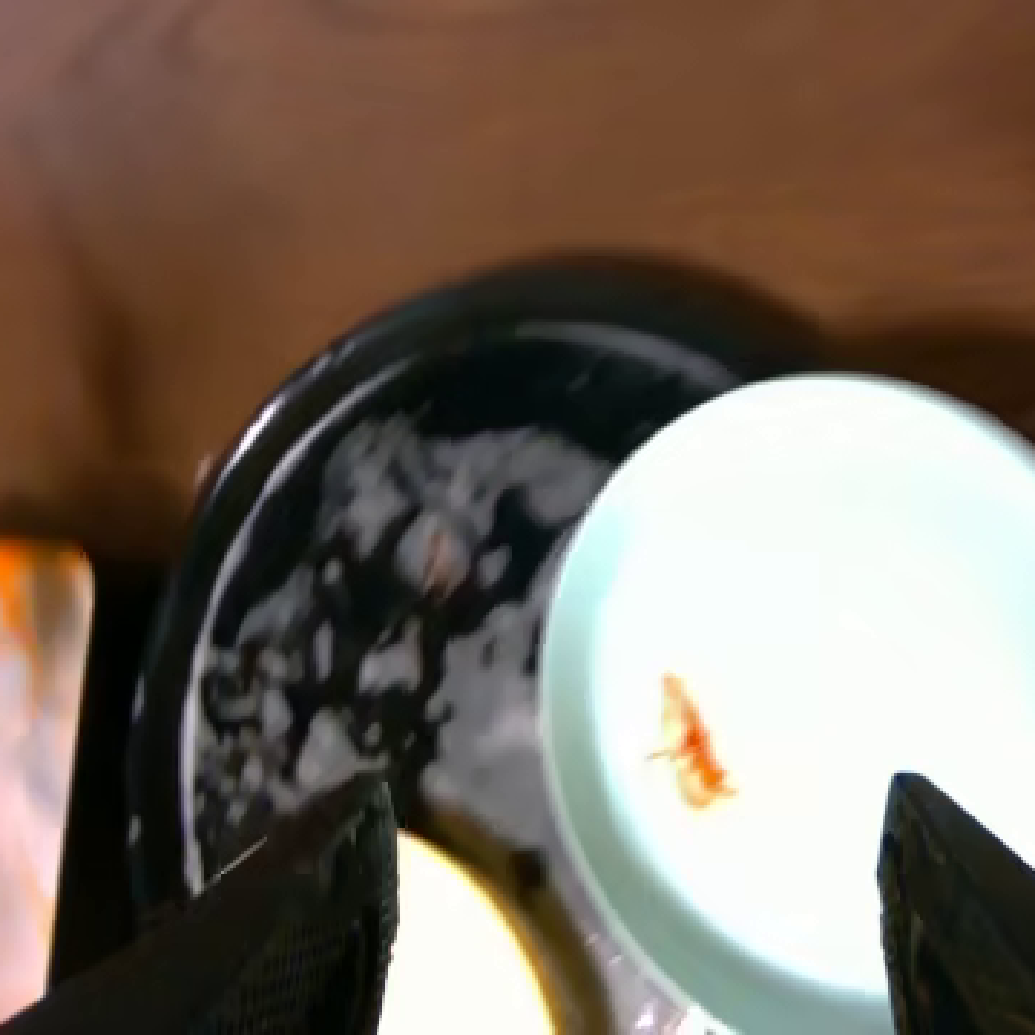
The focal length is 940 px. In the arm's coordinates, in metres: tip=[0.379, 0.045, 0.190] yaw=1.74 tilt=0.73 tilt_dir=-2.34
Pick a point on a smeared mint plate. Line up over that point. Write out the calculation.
Smeared mint plate: at (866, 691)
Spot straight below the gripper: (939, 723)
Error right in the image: about -0.021 m
Error up in the image: about 0.008 m
Image right, in the arm's axes = (cos(yaw), sin(yaw)) = (cos(1.74), sin(1.74)) = (-0.168, 0.986)
Image up, in the arm's axes = (-sin(yaw), cos(yaw)) = (-0.986, -0.168)
Move = error right * image right + error up * image up = -0.021 * (-0.168, 0.986) + 0.008 * (-0.986, -0.168) = (-0.004, -0.022) m
Goal = tip + move = (0.379, 0.045) + (-0.004, -0.022) = (0.375, 0.023) m
Length of the move = sqrt((-0.004)^2 + (-0.022)^2) = 0.022 m
Already lined up (within 0.02 m)? 0.022 >= 0.02, so no
